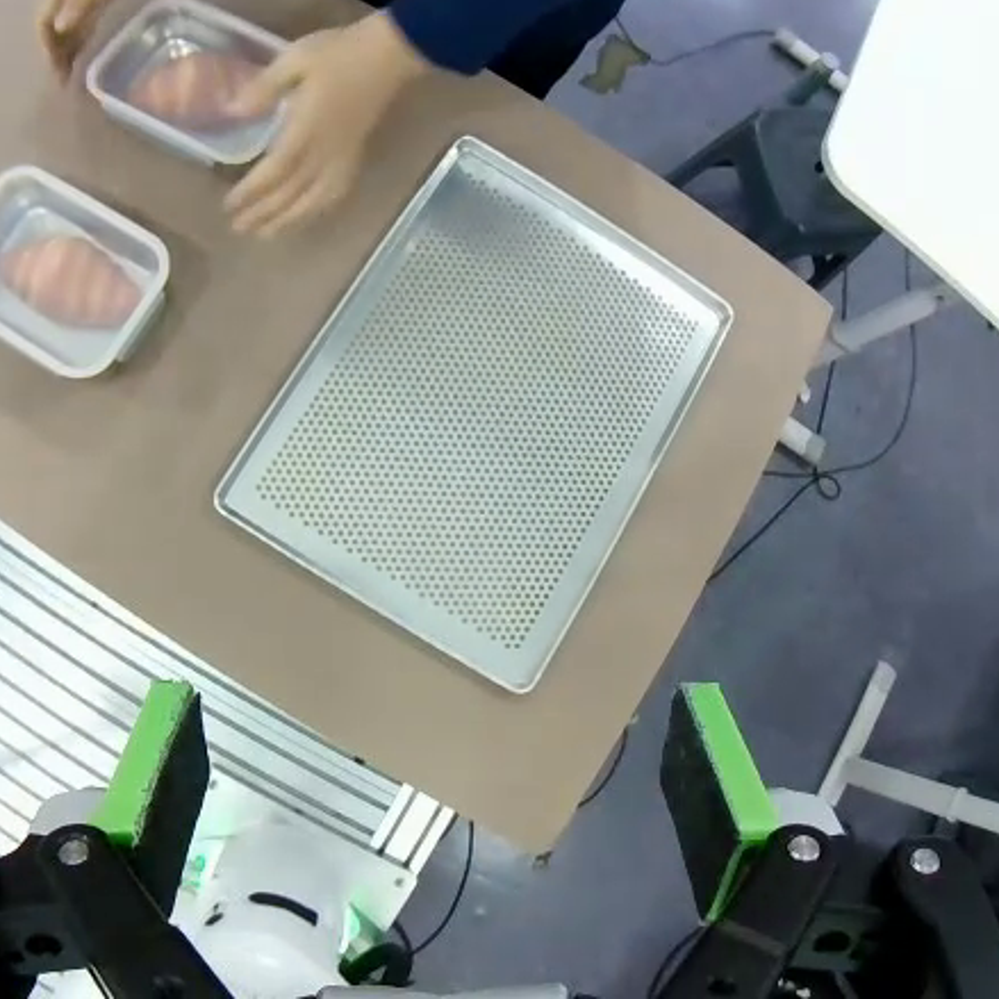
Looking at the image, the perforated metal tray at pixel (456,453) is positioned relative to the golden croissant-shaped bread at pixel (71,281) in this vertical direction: down.
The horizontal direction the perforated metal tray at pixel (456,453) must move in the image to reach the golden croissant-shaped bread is left.
